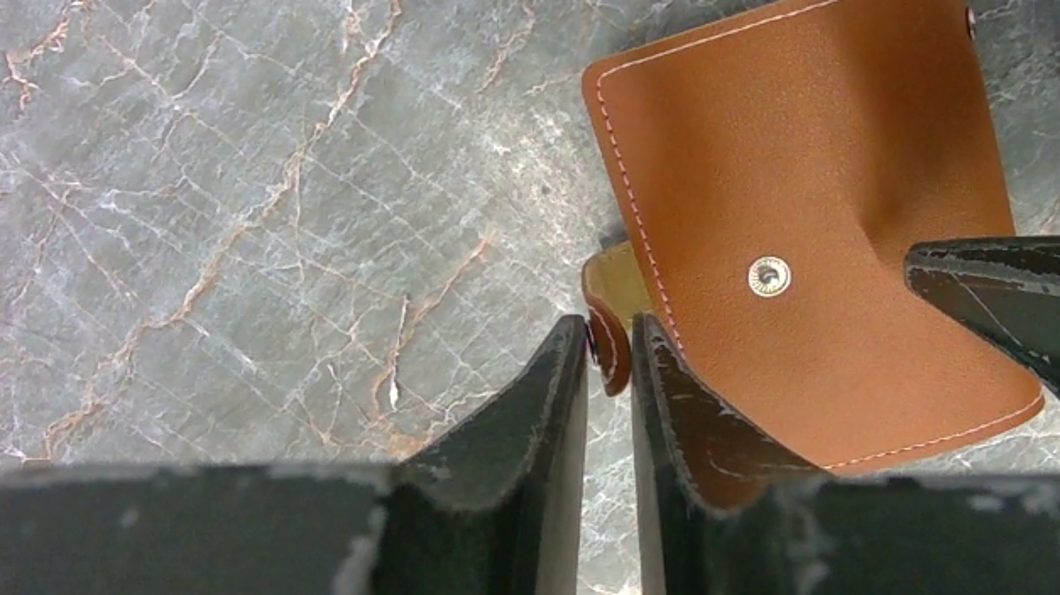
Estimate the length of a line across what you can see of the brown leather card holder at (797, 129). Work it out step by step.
Real size ≈ 7.6 cm
Edge pixels: (644, 286), (1003, 181)
Size in the image = √((1003 - 644)² + (286 - 181)²) = 374 px
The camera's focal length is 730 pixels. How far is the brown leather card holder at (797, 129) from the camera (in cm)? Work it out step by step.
Distance = focal length · real size / size in the image = 730 · 7.6 / 374 = 14.8 cm
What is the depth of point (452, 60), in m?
0.169
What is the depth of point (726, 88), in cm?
14.1
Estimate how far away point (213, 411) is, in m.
0.208
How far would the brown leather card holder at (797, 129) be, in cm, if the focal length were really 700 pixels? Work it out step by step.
Distance = focal length · real size / size in the image = 700 · 7.6 / 374 = 14.2 cm
